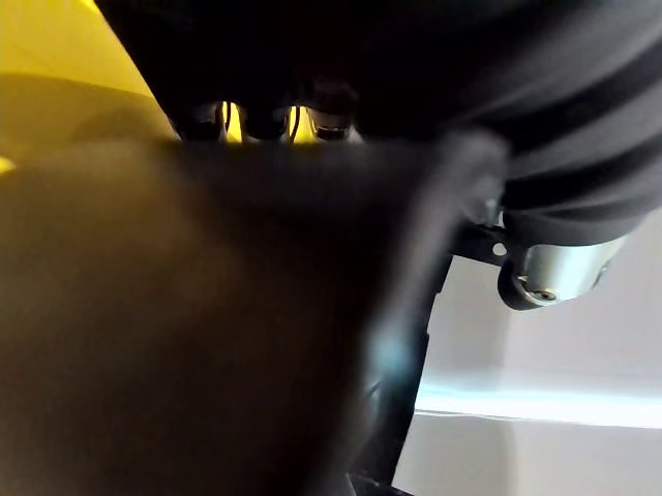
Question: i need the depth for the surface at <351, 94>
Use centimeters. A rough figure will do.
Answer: About 6 centimeters.

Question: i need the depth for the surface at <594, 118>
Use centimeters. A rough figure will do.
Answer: About 5 centimeters.

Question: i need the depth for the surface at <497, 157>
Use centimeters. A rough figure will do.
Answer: About 7 centimeters.

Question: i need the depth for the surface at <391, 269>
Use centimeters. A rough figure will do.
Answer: About 8 centimeters.

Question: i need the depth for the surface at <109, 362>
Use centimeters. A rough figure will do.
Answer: About 7 centimeters.

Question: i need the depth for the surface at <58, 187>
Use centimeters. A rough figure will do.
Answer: About 9 centimeters.

